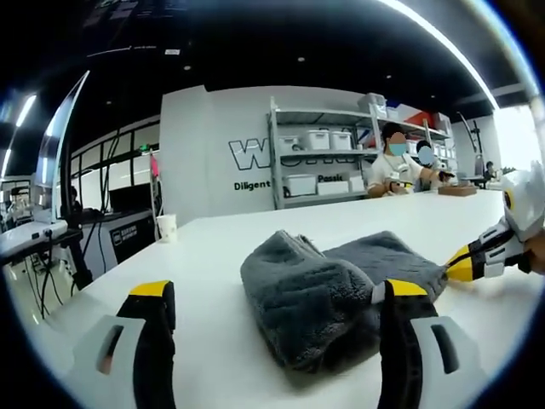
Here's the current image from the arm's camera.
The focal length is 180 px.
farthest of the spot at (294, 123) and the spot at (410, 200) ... spot at (294, 123)
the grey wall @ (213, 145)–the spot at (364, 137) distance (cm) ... 259
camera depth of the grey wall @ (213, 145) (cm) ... 250
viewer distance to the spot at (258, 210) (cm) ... 270
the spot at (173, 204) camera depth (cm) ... 233
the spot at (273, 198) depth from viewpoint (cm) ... 271
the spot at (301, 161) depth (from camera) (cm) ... 273
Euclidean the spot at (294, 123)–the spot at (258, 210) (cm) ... 146
